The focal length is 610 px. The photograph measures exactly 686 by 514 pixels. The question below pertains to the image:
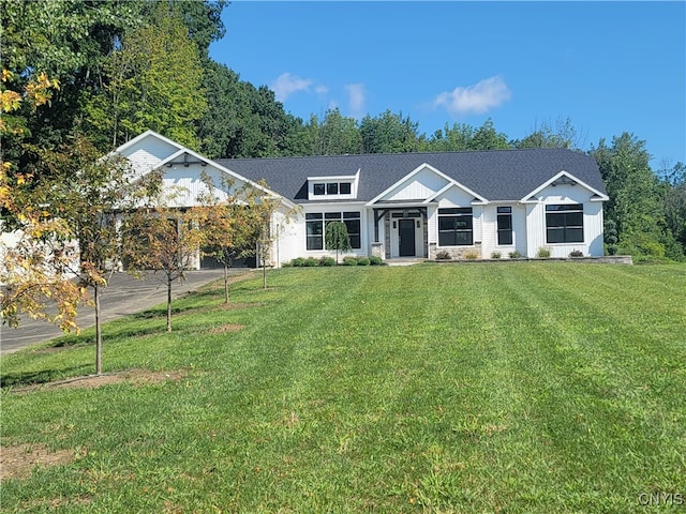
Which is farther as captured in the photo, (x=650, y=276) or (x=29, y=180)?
(x=650, y=276)

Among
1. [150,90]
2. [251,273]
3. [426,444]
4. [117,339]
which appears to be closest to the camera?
[426,444]

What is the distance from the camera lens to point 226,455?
5.04 metres

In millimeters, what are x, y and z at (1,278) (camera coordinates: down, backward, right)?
(215, -5938, -3342)

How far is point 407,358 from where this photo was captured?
26.4 ft

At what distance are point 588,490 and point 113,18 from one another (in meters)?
18.2

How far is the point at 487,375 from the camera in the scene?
22.8 feet

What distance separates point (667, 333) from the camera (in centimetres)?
869

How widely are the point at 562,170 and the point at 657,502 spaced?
3011 cm

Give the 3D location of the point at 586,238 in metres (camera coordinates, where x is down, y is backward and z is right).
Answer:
(-0.92, -29.75, 11.96)

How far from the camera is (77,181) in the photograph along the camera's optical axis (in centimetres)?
812

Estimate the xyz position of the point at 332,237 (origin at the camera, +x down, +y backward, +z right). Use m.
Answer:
(-0.99, -30.28, -0.51)

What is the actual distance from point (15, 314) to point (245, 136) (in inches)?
2067

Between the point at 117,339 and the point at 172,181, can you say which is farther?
the point at 172,181

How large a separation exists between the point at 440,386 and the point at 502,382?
676 mm

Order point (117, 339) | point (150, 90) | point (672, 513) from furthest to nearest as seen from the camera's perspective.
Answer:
point (150, 90)
point (117, 339)
point (672, 513)

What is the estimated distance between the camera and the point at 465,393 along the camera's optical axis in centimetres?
630

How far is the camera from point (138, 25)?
65.9ft

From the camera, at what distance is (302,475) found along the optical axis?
15.0ft

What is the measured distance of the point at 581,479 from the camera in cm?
425

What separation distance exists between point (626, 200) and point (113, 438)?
32.8m

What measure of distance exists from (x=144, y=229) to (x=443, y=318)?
5.40 m
